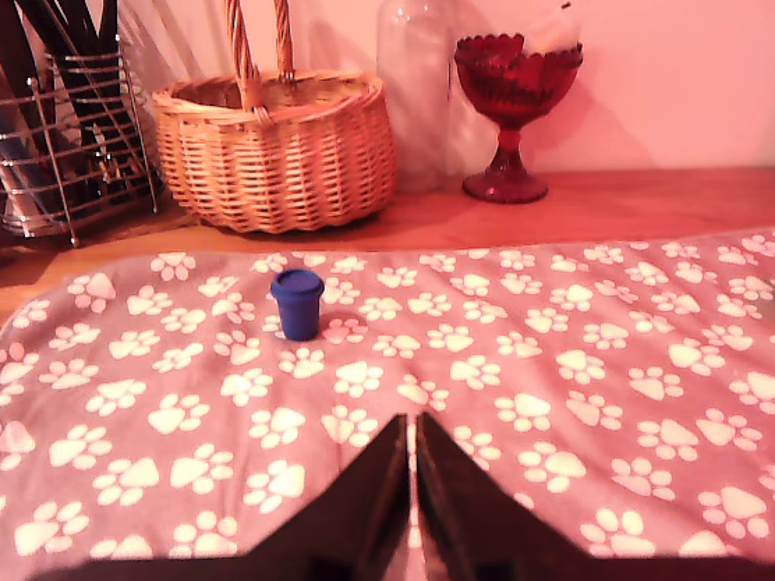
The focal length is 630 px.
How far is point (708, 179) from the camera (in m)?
0.717
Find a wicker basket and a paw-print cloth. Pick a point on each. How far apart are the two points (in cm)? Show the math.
Wicker basket: at (286, 152), depth ≈ 53.0 cm
Paw-print cloth: at (633, 385), depth ≈ 39.1 cm
Difference in the image plane ≈ 29.5 cm
Depth difference = 53.0 - 39.1 = 13.9 cm
Straight-line distance = sqrt(difference in the image plane^2 + depth difference^2) = sqrt(29.5^2 + 13.9^2) = 32.6 cm
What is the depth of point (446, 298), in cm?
48.4
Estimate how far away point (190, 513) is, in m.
0.307
